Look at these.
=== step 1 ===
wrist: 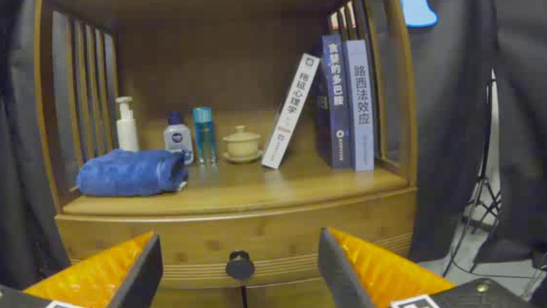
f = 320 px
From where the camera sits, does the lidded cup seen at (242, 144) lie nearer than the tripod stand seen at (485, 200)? yes
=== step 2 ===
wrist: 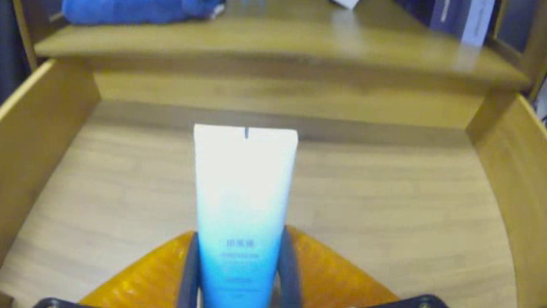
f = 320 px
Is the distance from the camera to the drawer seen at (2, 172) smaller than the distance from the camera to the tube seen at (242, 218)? no
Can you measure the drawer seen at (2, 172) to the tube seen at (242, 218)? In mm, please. 236 millimeters
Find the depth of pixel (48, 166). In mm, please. 274 millimeters
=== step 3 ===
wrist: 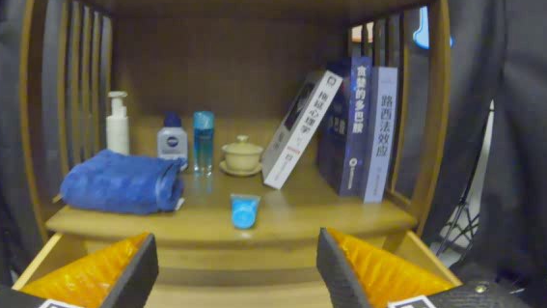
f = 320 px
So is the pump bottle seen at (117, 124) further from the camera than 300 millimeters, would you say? yes
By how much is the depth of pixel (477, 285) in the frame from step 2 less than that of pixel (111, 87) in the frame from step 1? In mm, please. 425 millimeters
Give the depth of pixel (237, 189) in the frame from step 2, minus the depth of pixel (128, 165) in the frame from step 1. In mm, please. -354 millimeters
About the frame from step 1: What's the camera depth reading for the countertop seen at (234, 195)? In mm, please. 478 millimeters
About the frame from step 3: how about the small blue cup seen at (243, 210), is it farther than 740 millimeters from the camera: no
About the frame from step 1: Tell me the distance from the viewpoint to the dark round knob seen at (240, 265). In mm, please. 406 millimeters
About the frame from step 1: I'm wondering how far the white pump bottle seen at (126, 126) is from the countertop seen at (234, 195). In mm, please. 320 millimeters
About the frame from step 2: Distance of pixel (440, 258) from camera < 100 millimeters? no
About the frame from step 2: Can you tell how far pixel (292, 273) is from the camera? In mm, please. 110 millimeters
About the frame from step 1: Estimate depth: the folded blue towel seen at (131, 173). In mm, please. 460 millimeters
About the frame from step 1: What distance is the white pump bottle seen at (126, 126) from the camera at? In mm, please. 620 millimeters
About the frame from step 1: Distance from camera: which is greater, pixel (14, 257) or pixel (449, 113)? pixel (449, 113)
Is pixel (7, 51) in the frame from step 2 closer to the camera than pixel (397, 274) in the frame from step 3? no
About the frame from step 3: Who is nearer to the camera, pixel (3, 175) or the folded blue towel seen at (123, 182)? the folded blue towel seen at (123, 182)
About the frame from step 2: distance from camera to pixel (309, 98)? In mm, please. 358 millimeters
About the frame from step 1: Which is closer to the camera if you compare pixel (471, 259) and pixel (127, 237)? pixel (127, 237)
